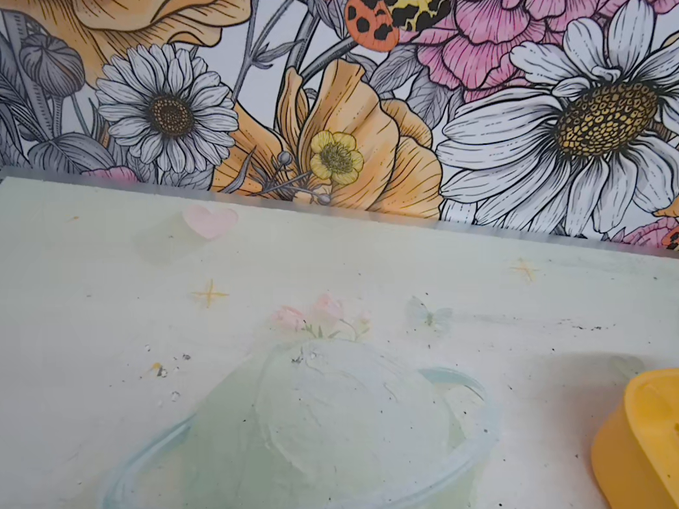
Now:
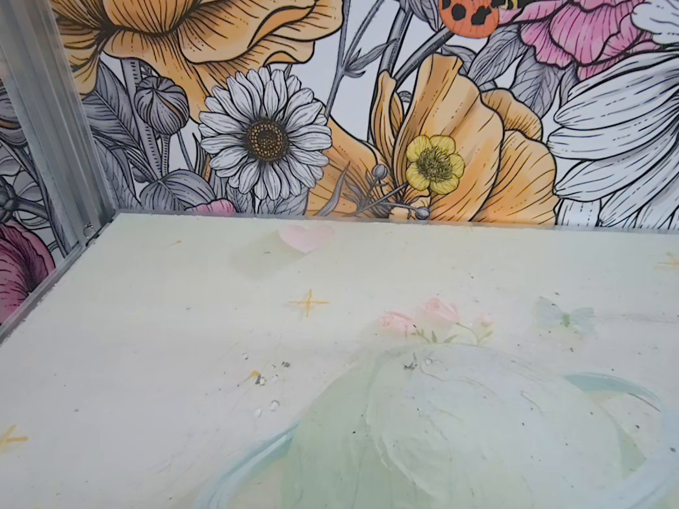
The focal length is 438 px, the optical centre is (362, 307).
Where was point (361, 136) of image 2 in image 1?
[267, 123]
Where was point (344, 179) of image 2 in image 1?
[250, 161]
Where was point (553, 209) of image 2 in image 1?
[438, 206]
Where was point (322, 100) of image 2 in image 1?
[229, 85]
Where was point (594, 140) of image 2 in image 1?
[474, 153]
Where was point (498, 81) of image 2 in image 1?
[395, 92]
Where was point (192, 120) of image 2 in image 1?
[87, 85]
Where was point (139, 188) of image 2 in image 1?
[27, 146]
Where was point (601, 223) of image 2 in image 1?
[476, 222]
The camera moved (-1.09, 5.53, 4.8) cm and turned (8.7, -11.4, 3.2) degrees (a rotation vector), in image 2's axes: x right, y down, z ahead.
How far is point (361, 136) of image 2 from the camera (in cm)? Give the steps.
In image 1: (267, 123)
Lens distortion: small, but non-square pixels can throw off triangulation
Depth by eye ≈ 42.9 cm
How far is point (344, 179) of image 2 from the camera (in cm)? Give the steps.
In image 1: (250, 161)
Lens distortion: small, but non-square pixels can throw off triangulation
Depth by eye ≈ 45.5 cm
